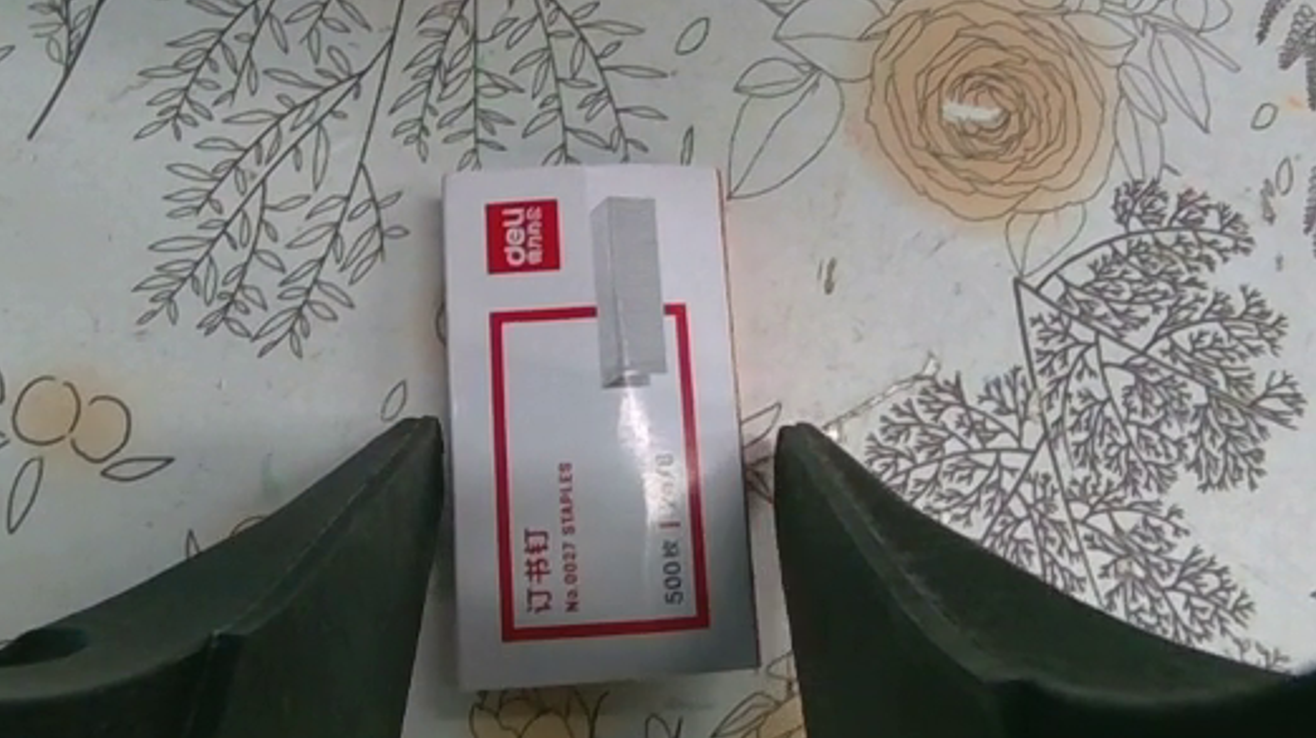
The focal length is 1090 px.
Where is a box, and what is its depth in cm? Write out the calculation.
Position in the image: (593, 381)
Opposite edges: (580, 168), (609, 681)
Span in the image = √((609 - 580)² + (681 - 168)²) = 514 px
Physical span ≈ 6.8 cm
Distance = focal length · physical span / span in the image = 1090 · 6.8 / 514 = 14.4 cm
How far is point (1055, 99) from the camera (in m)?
0.171
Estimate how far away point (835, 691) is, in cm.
12.2
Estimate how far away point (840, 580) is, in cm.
11.8
